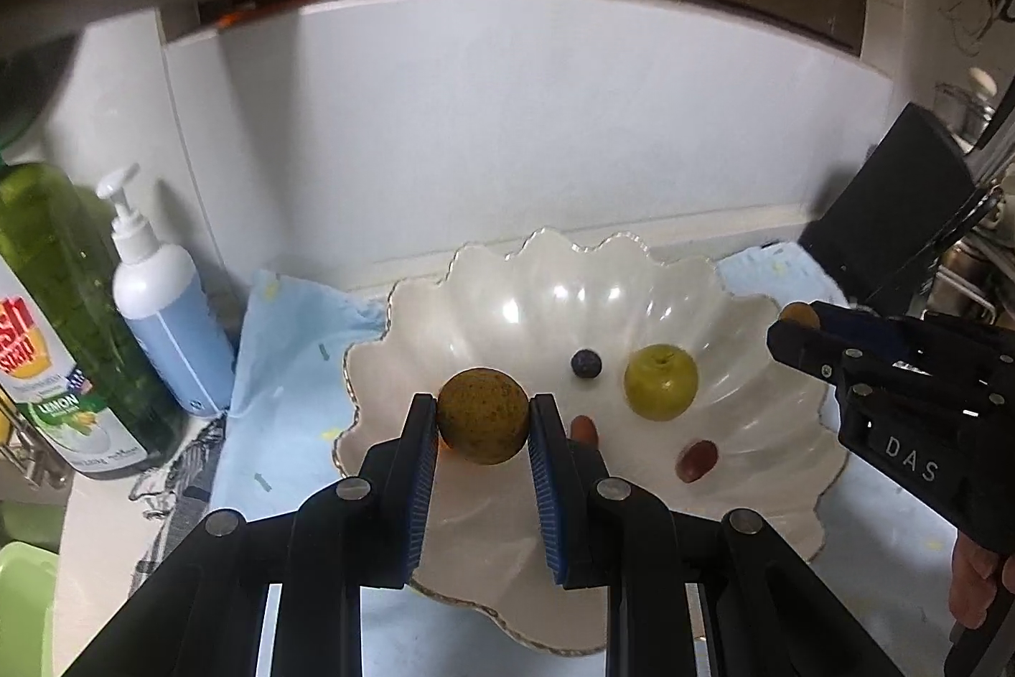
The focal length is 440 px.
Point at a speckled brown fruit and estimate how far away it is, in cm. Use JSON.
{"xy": [484, 416], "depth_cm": 10.9}
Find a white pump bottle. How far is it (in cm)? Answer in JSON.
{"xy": [161, 301], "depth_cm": 20.7}
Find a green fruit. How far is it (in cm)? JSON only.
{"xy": [661, 382], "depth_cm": 24.5}
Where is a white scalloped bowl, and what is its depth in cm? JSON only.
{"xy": [631, 287], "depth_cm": 32.0}
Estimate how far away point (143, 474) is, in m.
0.23
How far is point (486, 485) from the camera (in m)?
0.23
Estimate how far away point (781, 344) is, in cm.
15.5
